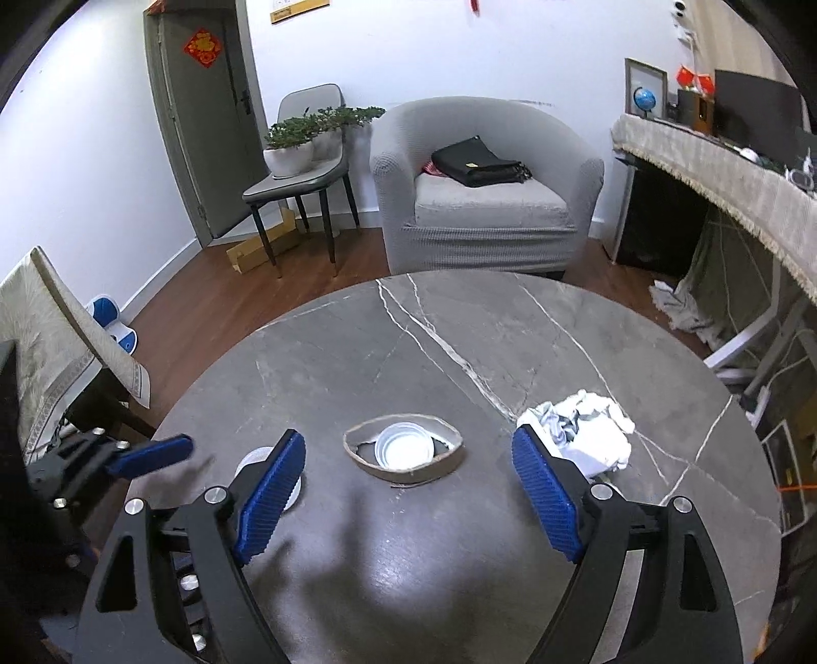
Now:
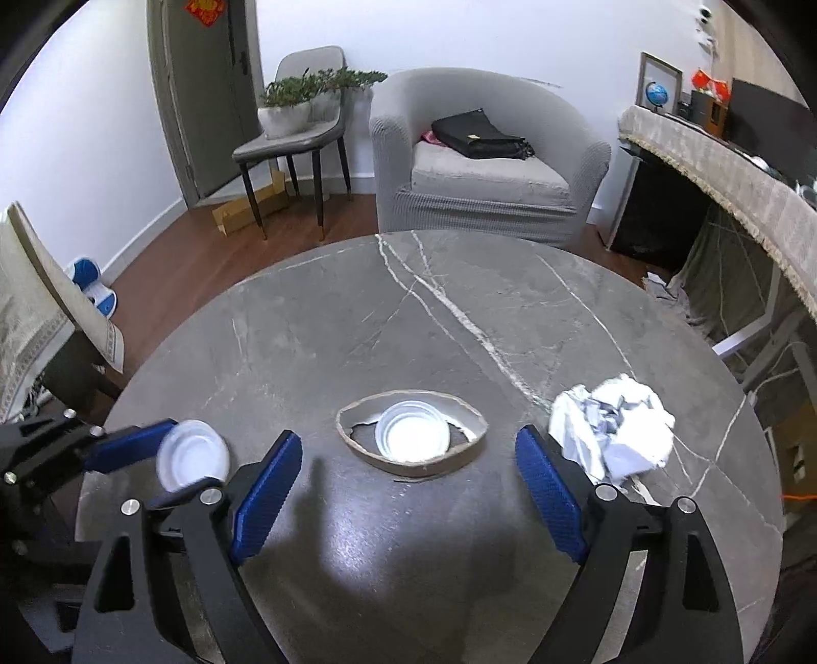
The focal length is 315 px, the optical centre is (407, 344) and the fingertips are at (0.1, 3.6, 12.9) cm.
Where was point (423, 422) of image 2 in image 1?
[413, 439]
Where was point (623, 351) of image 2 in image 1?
[599, 368]
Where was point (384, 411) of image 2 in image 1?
[382, 432]
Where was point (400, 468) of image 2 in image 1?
[393, 475]
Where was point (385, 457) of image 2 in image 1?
[382, 466]
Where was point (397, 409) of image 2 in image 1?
[392, 429]
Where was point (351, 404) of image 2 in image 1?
[354, 427]
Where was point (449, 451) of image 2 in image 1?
[432, 460]
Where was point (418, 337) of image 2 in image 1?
[412, 370]
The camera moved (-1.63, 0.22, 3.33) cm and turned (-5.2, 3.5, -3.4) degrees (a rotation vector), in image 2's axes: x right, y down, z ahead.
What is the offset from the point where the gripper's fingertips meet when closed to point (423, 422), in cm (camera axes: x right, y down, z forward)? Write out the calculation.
Match in image 1: (413, 439)
Lens distortion: small
With the camera's turn undone = (413, 439) rotated by (5.2, -3.5, 3.4) degrees = (389, 408)
Disparity in x = 389 − 423 = -34 px
Pixels from centre = 389 − 407 = -18 px
Depth = (focal length × move right − pixels from centre × move ahead) / disparity = (315 × (-1.63) − (-18) × 3.33) / (-34) = (-513.45 − (-59.94)) / (-34) = -453.51 / (-34) = 13.3 cm
Right of the camera = (x − centre x) × depth / focal length = (423 − 407) × 13.3 / 315 = 0.7 cm
Down from the camera = (y − centre y) × depth / focal length = (422 − 344) × 13.3 / 315 = 3.3 cm
From the fingertips = (right, down, depth) − fingertips = (0.7, 3.3, 13.3) − (0.1, 3.6, 12.9) = (0.6, -0.3, 0.4) cm
If I closed now, would that point be between the fingertips? yes
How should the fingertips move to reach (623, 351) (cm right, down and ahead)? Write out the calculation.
Match in image 1: (599, 368)
Lens distortion: too large to triangulate
Depth by eye ≈ 16.9 cm
Right of the camera ≈ 14.0 cm
Down from the camera ≈ 0.5 cm
From the fingertips = (right, down, depth) − fingertips = (14.0, 0.5, 16.9) − (0.1, 3.6, 12.9) = (13.9, -3.1, 4.0) cm
If I closed now, would that point be between the fingertips? no
